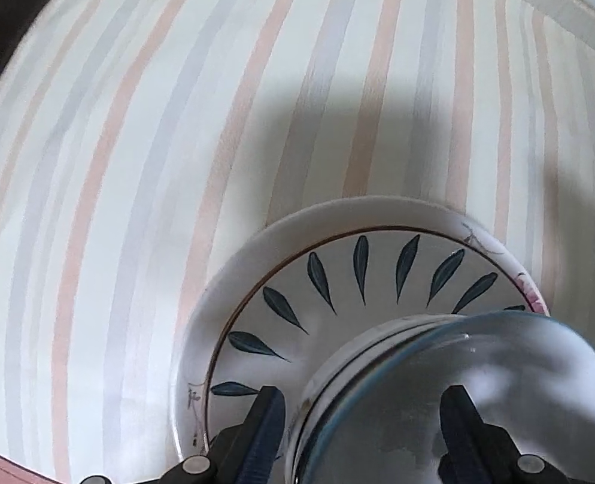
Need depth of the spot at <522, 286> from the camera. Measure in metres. 0.159 metres
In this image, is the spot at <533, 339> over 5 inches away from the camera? no
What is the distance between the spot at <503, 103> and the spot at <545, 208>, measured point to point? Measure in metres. 0.085 metres
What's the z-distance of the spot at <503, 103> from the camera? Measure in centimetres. 22.9 centimetres
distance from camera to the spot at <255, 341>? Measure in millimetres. 154 millimetres
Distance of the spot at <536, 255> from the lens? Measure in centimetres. 21.0 centimetres
